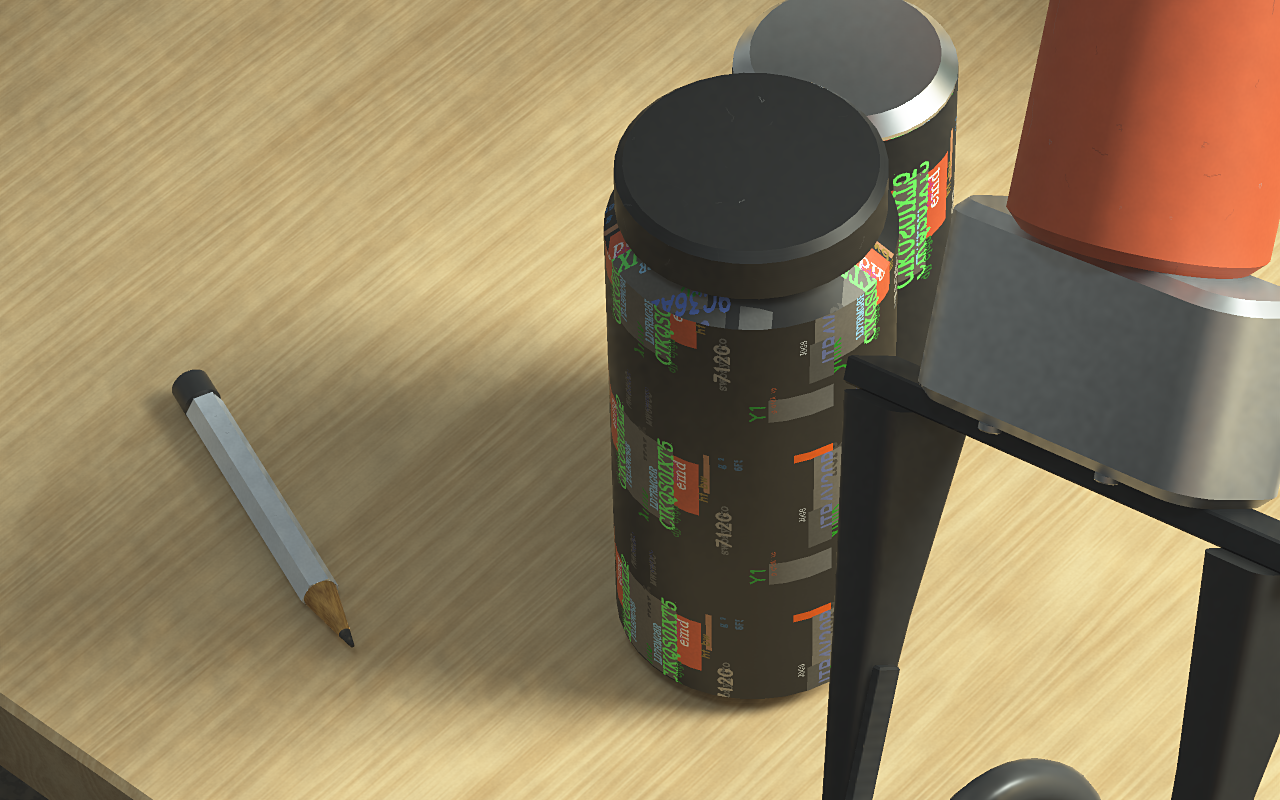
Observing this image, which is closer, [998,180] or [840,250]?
[840,250]

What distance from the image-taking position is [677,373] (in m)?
1.111

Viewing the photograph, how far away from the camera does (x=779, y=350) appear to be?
3.608 feet

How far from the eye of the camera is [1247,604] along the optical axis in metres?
0.931

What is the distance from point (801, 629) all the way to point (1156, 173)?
25.7 centimetres

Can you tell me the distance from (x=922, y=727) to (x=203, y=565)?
0.607 feet

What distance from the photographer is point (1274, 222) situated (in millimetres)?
959

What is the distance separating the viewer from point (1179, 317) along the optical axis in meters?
0.940

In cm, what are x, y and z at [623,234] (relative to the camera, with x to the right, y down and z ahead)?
(-0.4, -3.7, 110.4)

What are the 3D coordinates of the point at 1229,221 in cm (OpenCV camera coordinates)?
(11.3, -3.4, 94.7)

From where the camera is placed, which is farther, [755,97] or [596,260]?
[596,260]

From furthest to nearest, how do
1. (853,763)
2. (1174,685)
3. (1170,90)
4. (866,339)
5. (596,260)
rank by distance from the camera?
(596,260)
(1174,685)
(866,339)
(853,763)
(1170,90)

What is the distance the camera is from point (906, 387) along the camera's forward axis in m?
1.011

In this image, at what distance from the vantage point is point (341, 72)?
135.1 centimetres

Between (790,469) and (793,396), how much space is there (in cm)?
2.4

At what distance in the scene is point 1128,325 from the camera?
95.0 cm

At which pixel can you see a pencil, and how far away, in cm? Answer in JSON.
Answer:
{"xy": [261, 499], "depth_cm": 123.0}

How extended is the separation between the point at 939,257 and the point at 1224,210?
24.3 cm
